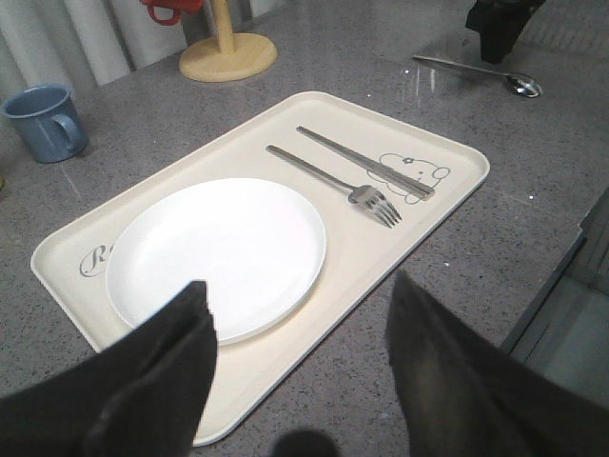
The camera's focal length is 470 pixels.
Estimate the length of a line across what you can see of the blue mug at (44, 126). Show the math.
Real size ≈ 9.3 cm
Edges: (30, 89), (58, 160)
Size in the image = √((58 − 30)² + (160 − 89)²) = 76 px
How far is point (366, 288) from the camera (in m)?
0.363
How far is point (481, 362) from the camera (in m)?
0.079
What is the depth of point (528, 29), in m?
0.683
